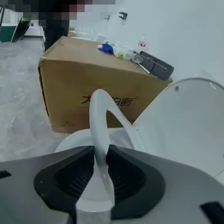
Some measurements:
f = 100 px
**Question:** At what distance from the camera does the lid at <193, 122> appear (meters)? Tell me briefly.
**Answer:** In camera coordinates, the lid at <193, 122> has a depth of 0.274m.

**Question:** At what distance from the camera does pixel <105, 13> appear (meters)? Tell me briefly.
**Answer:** In camera coordinates, pixel <105, 13> has a depth of 1.962m.

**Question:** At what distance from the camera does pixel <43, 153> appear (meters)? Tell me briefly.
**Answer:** In camera coordinates, pixel <43, 153> has a depth of 0.637m.

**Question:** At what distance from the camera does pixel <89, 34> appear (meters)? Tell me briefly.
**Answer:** In camera coordinates, pixel <89, 34> has a depth of 2.234m.

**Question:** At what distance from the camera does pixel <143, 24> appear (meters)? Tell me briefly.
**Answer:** In camera coordinates, pixel <143, 24> has a depth of 0.816m.

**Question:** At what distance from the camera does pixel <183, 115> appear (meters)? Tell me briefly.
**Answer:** In camera coordinates, pixel <183, 115> has a depth of 0.306m.

